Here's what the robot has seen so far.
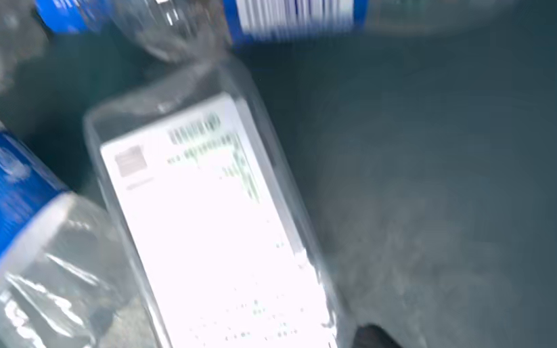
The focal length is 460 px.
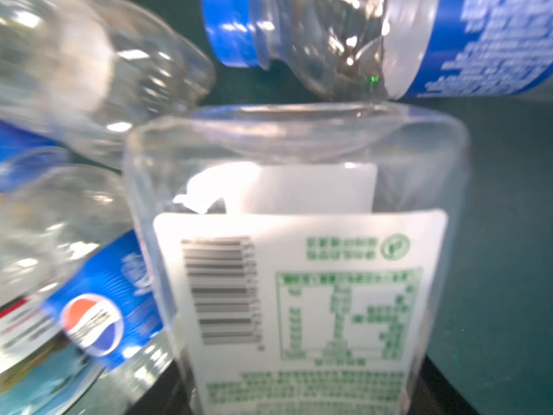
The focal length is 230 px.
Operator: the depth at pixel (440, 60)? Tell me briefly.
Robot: Pixel (440, 60) is at a depth of 6.5 cm.
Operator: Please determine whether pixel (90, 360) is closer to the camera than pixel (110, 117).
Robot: no
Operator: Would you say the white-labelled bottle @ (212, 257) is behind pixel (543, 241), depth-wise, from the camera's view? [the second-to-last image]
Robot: no
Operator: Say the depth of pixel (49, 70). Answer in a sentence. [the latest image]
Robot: The distance from the camera to pixel (49, 70) comes out to 7.9 cm.
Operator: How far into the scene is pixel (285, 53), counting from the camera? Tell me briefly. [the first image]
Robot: The distance from the camera to pixel (285, 53) is 18.9 cm.
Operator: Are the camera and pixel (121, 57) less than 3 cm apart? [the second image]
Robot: no
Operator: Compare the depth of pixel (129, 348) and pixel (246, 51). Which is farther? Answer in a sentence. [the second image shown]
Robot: Of the two, pixel (129, 348) and pixel (246, 51), the farther is pixel (129, 348).
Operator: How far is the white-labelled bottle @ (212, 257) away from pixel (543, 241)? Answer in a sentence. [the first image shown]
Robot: The white-labelled bottle @ (212, 257) and pixel (543, 241) sit about 12.3 cm from each other.
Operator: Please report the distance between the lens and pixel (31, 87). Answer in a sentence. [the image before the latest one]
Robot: Seen from the camera, pixel (31, 87) lies at a depth of 19.2 cm.
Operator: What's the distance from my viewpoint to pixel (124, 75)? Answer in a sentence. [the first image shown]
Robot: The distance from the camera to pixel (124, 75) comes out to 19.0 cm.
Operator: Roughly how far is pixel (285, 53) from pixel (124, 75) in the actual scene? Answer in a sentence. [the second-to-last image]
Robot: A straight line from pixel (285, 53) to pixel (124, 75) would be 7.0 cm long.
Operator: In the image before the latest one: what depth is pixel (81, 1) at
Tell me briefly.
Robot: Pixel (81, 1) is at a depth of 14.6 cm.
